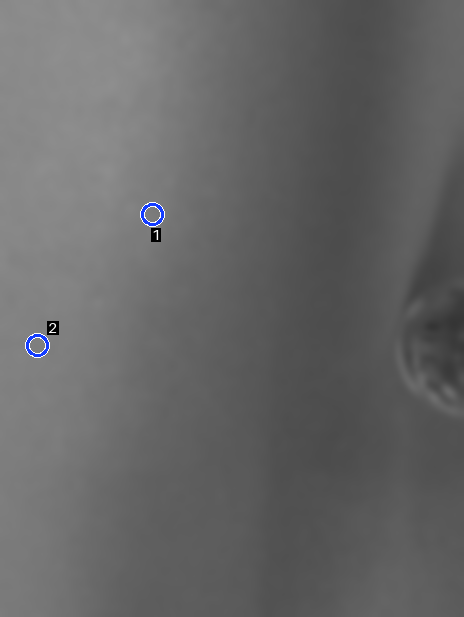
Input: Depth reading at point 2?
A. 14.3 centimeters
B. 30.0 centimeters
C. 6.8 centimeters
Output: B
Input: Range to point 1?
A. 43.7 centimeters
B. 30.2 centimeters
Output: B
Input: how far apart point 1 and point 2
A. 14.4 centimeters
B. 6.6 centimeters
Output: B
